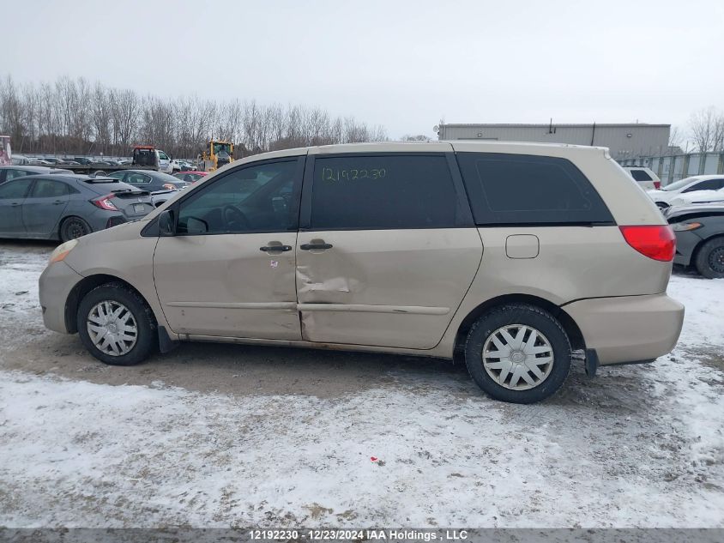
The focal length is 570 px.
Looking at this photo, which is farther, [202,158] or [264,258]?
[202,158]

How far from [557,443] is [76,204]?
32.5 ft

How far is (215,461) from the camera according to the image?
323cm

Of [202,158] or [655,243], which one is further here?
[202,158]

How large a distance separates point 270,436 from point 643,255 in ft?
8.85

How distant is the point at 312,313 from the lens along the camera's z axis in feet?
13.9

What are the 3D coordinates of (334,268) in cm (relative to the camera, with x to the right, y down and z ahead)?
(-20, -3, 414)

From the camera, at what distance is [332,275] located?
13.6 feet

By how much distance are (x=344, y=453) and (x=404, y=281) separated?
1.29 m

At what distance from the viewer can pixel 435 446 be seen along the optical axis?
3.40 m

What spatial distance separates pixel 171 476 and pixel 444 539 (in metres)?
1.50

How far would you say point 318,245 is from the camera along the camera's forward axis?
13.6 ft

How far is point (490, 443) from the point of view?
11.3 feet

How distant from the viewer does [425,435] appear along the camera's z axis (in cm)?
353

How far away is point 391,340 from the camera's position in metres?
4.17

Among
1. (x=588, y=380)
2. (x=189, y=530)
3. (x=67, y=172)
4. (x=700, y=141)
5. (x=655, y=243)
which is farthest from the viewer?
(x=700, y=141)

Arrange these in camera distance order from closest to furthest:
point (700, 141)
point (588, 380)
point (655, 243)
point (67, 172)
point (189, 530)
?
point (189, 530)
point (655, 243)
point (588, 380)
point (67, 172)
point (700, 141)

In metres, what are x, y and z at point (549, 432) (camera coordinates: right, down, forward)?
(1.19, 1.02, 3.59)

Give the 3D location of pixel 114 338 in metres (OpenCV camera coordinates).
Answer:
(-2.04, 0.55, 4.68)

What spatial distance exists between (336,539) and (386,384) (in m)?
1.82

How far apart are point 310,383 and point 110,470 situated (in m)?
1.60

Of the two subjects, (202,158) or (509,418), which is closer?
(509,418)

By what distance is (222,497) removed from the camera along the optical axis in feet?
9.49
